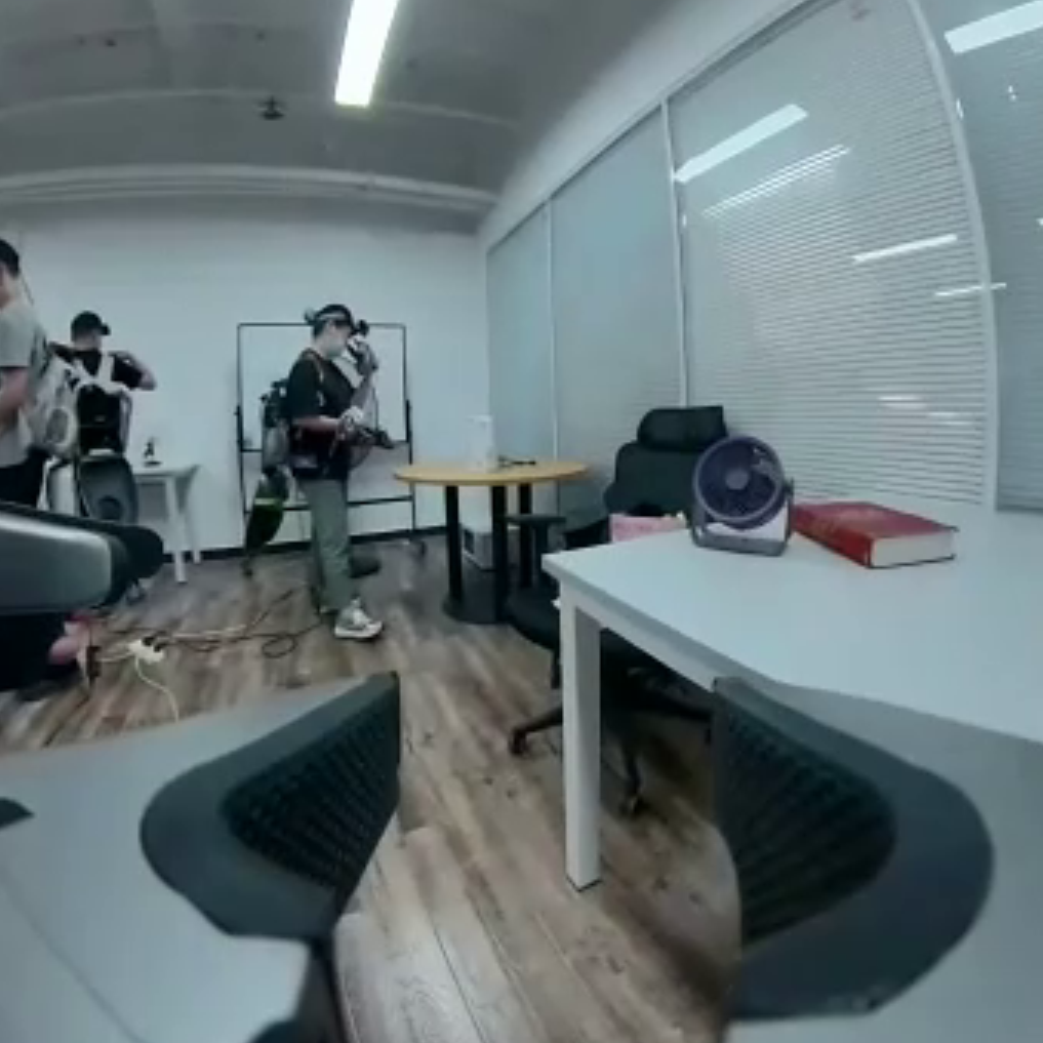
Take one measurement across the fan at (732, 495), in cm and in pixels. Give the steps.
Real span ≈ 16.8 cm
Edges: (690, 495), (792, 495)
Apparent span = 792 − 690 = 102 px
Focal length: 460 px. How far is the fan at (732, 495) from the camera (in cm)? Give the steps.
Distance = focal length × real span ÷ apparent span = 460 × 16.8 ÷ 102 = 75.8 cm
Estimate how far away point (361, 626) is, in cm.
206.3
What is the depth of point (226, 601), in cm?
242.3
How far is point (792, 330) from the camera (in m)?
1.386
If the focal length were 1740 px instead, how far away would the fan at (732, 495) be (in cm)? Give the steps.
Distance = focal length × real span ÷ apparent span = 1740 × 16.8 ÷ 102 = 286.6 cm
